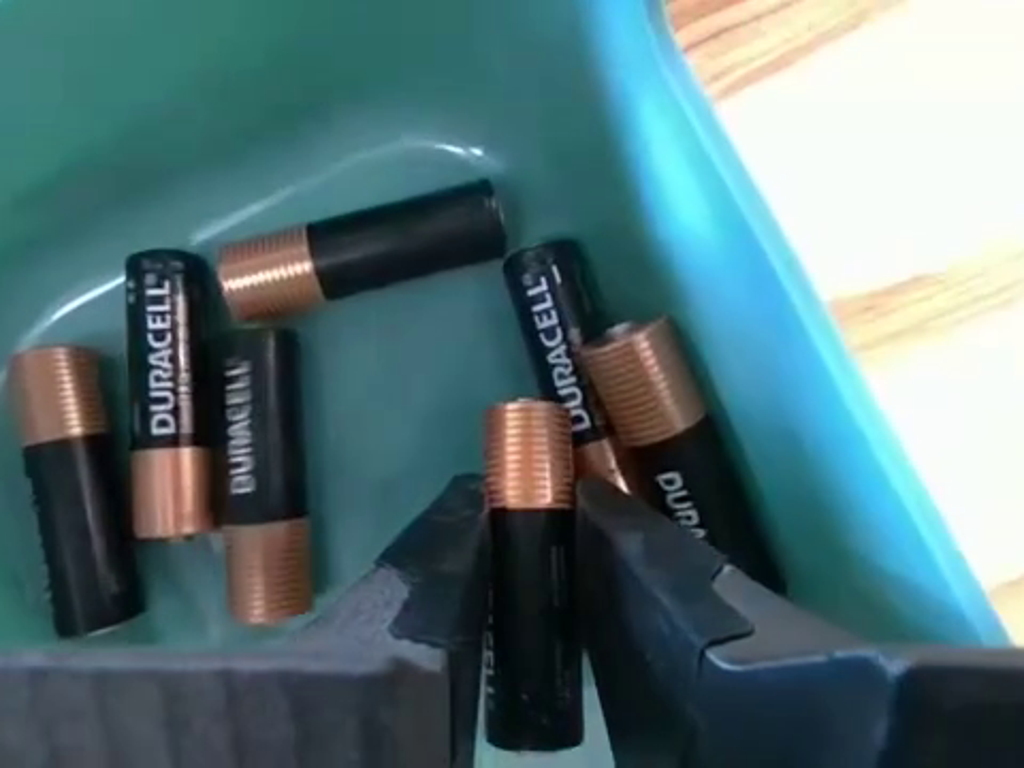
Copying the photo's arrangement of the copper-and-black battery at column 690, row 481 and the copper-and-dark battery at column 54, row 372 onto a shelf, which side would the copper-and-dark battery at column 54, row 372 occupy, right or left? left
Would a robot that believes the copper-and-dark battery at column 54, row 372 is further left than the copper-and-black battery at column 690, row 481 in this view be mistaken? no
